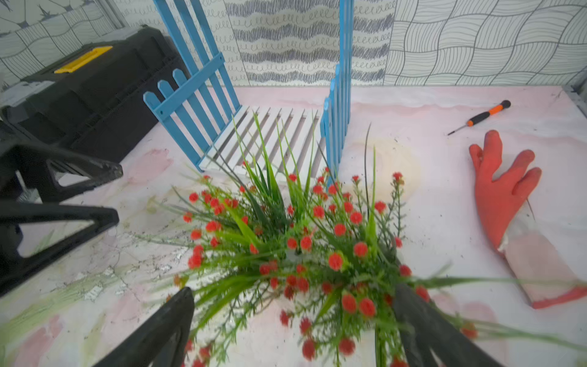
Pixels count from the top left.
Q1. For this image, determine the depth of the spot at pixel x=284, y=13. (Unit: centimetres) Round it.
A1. 50cm

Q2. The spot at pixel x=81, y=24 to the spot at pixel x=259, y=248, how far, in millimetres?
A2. 845mm

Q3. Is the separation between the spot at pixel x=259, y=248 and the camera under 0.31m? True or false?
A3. True

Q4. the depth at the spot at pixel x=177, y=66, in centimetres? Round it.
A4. 63cm

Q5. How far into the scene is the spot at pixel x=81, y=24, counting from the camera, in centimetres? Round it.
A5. 58cm

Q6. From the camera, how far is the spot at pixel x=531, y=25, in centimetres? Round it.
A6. 39cm

